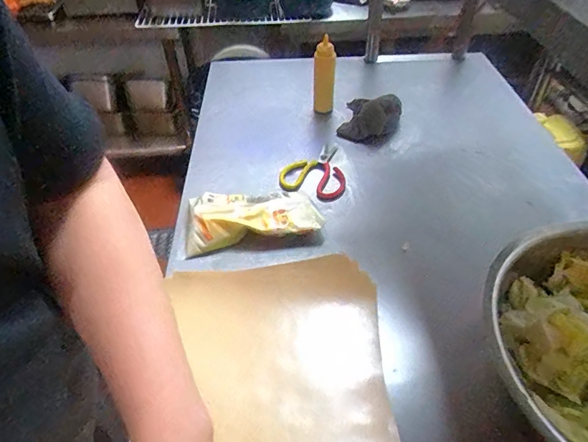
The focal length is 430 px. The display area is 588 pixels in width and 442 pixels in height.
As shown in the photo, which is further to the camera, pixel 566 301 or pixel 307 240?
pixel 307 240

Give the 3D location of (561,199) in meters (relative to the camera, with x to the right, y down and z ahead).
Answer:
(0.484, -0.038, 0.782)

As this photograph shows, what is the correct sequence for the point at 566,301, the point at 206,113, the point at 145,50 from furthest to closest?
the point at 145,50 > the point at 206,113 > the point at 566,301

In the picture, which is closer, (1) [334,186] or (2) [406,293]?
(2) [406,293]

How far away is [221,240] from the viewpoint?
0.715 m

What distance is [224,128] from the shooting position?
1.021 meters

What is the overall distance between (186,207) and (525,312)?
554 mm

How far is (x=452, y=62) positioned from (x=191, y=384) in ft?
3.571

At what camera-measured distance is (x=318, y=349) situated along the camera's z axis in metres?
0.608

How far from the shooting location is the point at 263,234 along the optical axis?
71.8 cm

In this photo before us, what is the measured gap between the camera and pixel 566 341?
53.9 centimetres

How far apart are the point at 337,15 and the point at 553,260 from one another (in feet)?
4.192

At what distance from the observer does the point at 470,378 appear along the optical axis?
500 mm

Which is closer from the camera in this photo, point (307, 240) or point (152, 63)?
point (307, 240)

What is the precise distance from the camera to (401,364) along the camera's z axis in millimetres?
626

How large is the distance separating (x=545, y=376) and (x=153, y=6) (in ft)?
5.518

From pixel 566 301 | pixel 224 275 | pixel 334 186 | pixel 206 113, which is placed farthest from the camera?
pixel 206 113

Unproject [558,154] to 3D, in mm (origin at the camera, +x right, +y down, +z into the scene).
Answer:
(456, -114, 744)

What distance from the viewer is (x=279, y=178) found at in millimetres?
869

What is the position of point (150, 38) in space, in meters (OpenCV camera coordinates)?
(-0.567, -0.723, 1.715)

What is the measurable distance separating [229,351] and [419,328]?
27.8cm

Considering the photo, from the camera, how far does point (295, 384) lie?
571 mm

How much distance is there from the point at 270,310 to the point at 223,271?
3.89 inches
